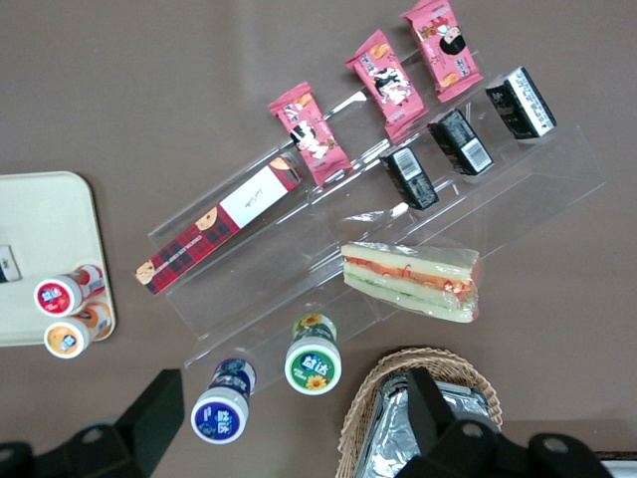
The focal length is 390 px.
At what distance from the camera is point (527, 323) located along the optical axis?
60.0 cm

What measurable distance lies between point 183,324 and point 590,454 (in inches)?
23.65

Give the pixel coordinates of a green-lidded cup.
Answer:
(314,364)

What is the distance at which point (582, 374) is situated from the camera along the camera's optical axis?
0.617m

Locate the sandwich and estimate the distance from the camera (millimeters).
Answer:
(413,281), 359 millimeters

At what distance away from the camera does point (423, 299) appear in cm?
35.3

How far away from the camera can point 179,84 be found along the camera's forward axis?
53.4cm

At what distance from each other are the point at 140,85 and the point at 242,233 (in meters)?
0.252

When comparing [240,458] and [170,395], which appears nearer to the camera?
[170,395]

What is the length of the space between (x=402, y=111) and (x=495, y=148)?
0.439 ft

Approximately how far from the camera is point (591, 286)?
0.587m

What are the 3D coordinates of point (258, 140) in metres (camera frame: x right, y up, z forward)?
(-0.093, 0.141, 0.548)

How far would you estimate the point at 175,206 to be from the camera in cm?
56.9

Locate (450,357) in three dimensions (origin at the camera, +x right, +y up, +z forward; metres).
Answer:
(0.195, -0.180, 0.585)

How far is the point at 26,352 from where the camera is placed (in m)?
0.621

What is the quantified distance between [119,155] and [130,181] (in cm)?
4.0

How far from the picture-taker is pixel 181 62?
528mm

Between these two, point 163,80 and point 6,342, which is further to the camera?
point 6,342

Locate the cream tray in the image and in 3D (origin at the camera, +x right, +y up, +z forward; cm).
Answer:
(40,214), at (-42.6, 3.8, 57.2)

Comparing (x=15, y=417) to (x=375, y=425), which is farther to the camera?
(x=15, y=417)

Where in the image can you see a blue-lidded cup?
(221, 410)
